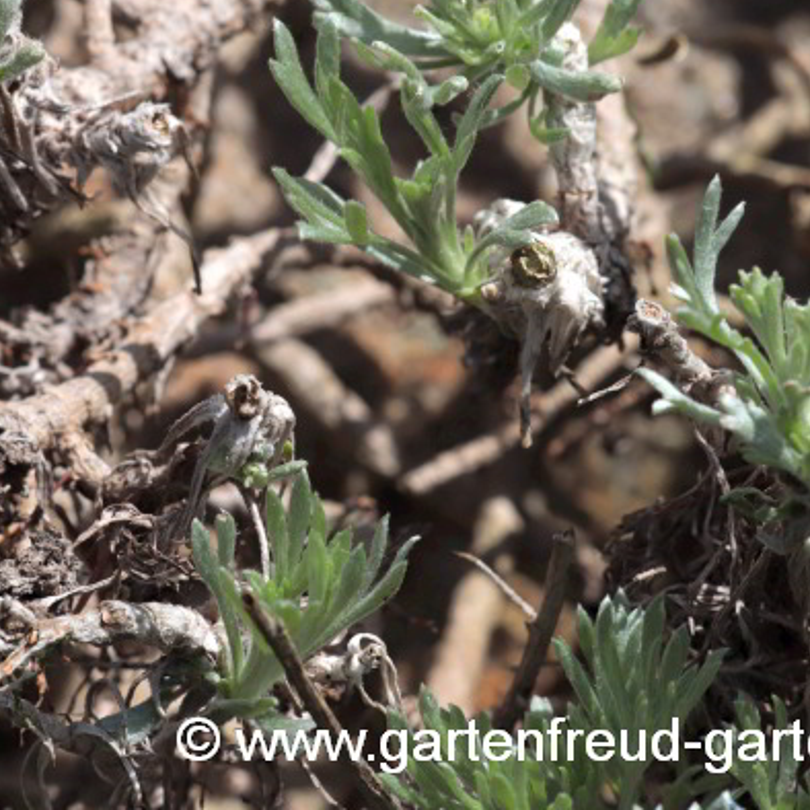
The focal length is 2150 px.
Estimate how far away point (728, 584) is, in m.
0.21
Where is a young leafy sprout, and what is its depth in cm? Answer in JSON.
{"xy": [484, 64], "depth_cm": 20.9}
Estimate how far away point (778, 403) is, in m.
0.19
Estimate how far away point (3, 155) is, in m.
0.21
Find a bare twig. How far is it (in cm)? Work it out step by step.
Position in the image: (508, 432)
Opposite edges: (406, 492), (623, 356)
Size in pixels = √((623 - 406)² + (492 - 356)²) = 256 px
Actual size ≈ 3.2 cm
Depth = focal length · actual size / size in pixels = 2150 · 3.2 / 256 = 26.9 cm
